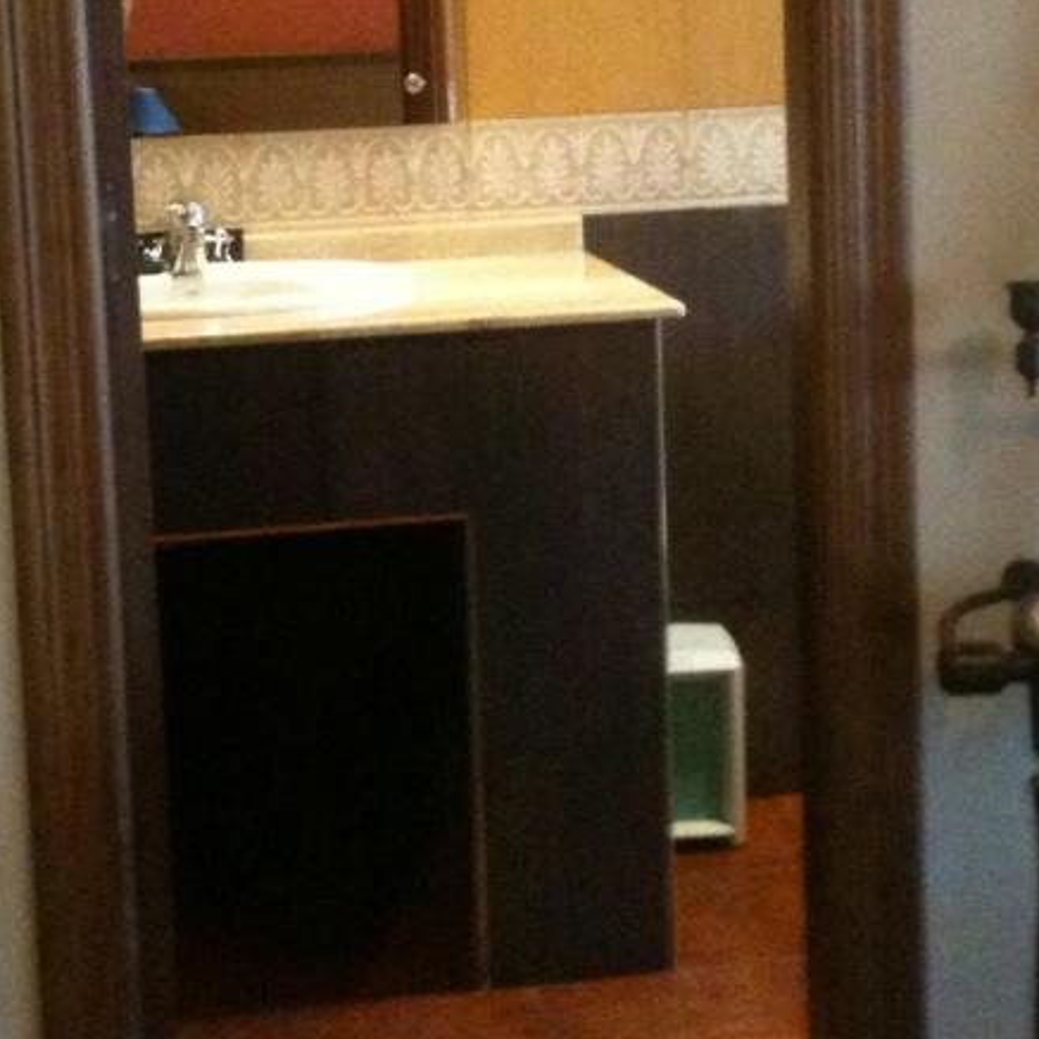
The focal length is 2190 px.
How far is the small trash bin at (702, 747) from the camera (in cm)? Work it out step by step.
Opposite edges: (704, 621), (708, 845)
Physical span ≈ 35.6 cm
Apparent span = √((708 - 704)² + (845 - 621)²) = 224 px
Depth = focal length × physical span / apparent span = 2190 × 35.6 / 224 = 348.1 cm
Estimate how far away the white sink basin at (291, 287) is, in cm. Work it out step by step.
Opposite edges: (140, 294), (411, 280)
Physical span ≈ 38.6 cm
Apparent span = √((411 - 140)² + (294 - 280)²) = 271 px
Depth = focal length × physical span / apparent span = 2190 × 38.6 / 271 = 311.9 cm
